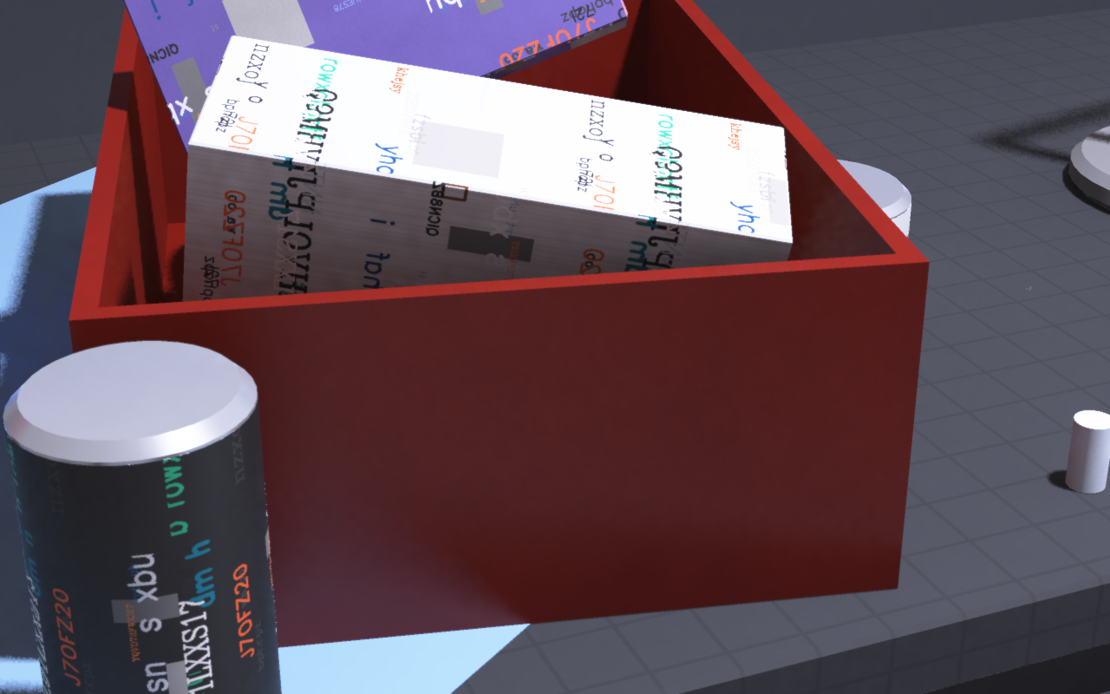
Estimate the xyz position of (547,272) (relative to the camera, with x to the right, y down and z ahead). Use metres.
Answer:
(-0.002, -0.024, 0.580)

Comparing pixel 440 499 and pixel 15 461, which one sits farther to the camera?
pixel 440 499

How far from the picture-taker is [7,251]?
87.9cm

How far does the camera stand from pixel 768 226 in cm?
57.1

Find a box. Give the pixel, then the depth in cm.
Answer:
(457,180), 56.3 cm

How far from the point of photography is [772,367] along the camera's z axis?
56.6 cm

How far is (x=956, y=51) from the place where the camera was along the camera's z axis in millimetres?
1185

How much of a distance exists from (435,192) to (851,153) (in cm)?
49.1

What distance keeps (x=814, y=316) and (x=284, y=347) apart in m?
0.163

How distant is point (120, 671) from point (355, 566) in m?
0.109

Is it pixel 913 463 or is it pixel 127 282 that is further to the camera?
pixel 913 463

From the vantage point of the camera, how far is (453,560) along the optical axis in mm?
577

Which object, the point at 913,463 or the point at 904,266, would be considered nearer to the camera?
the point at 904,266

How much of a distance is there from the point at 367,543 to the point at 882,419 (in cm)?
17.0

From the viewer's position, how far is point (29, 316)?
31.91 inches

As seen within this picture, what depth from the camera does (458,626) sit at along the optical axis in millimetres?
588

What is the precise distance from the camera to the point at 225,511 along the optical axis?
47.1cm

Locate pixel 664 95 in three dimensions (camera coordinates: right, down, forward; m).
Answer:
(0.053, -0.122, 0.876)
